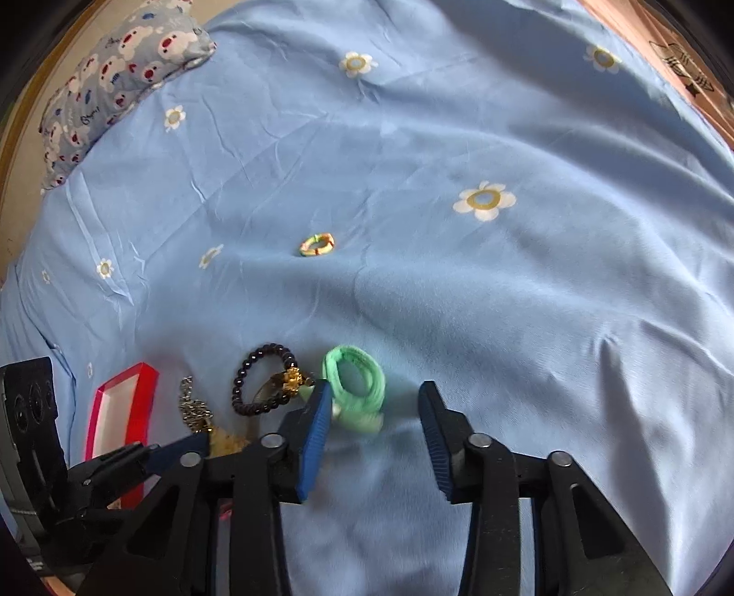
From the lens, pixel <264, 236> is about 11 inches away.
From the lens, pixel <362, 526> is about 4 inches away.
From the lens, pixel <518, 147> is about 9 inches away.
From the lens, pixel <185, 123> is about 12 inches away.
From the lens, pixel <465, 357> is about 5 inches away.
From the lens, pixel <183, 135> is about 13 inches away.
